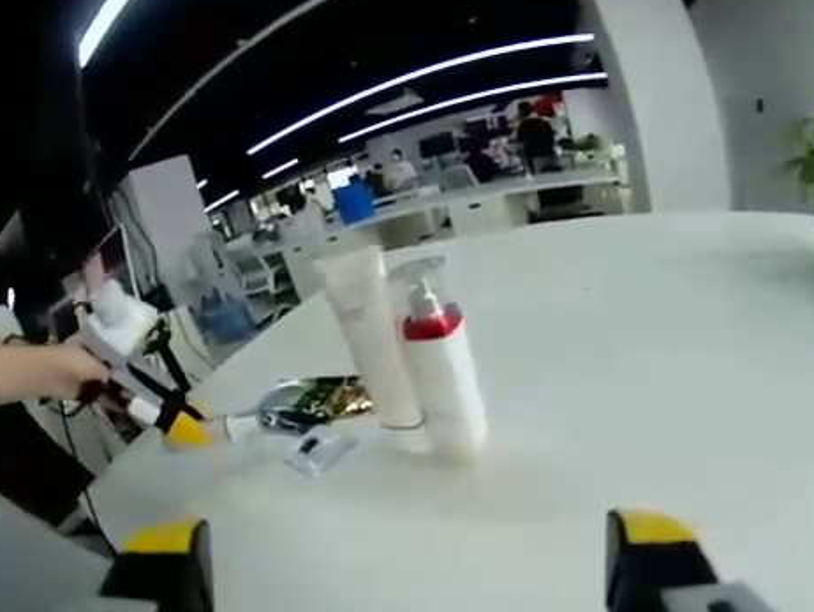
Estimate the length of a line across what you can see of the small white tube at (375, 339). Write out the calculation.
Physical size: about 15.4 cm
Edges: (346, 252), (405, 430)
Size in pixels = sqrt((405 - 346)^2 + (430 - 252)^2) = 188 px
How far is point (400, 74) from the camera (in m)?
3.799
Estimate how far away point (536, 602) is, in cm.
17.3
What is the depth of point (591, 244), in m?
0.729
